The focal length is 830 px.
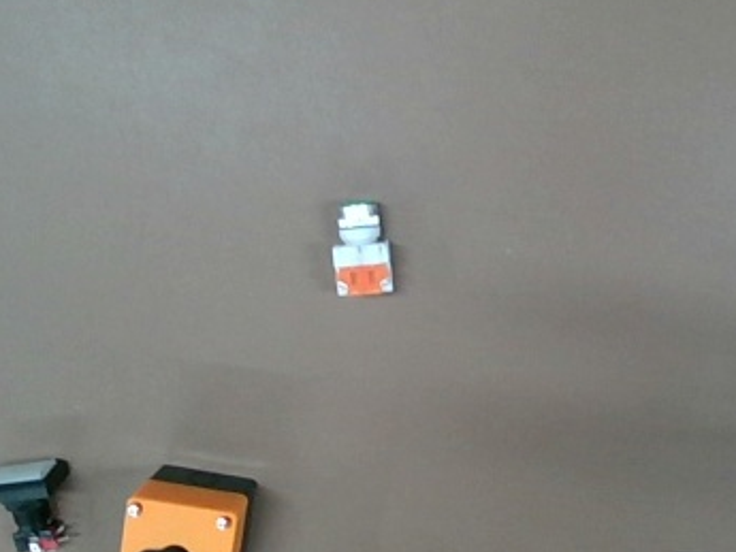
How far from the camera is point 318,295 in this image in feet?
1.941

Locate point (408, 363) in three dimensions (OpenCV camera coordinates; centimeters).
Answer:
(3.0, 6.3, 59.3)

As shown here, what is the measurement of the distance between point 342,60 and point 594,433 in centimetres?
31.9

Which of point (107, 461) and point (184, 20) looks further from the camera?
point (107, 461)

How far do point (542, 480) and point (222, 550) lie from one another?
228mm

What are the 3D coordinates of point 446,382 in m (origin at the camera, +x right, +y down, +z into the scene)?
(0.057, 0.077, 0.592)

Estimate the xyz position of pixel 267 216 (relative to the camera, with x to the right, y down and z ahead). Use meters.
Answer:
(-0.068, -0.041, 0.588)

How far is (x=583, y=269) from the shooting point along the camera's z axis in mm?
575

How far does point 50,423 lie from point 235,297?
0.528 ft

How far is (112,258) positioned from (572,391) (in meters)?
0.337

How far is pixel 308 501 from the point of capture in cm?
61.1

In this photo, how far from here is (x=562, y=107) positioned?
1.848 feet

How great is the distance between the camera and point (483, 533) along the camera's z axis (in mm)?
604

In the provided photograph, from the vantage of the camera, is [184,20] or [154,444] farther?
[154,444]

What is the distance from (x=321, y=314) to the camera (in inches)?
23.35

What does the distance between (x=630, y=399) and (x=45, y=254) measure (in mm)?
424

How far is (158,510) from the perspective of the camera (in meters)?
0.553

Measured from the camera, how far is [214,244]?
59.3cm

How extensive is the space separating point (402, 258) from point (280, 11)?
18.6cm

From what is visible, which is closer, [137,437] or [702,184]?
[702,184]

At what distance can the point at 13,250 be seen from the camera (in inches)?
23.77
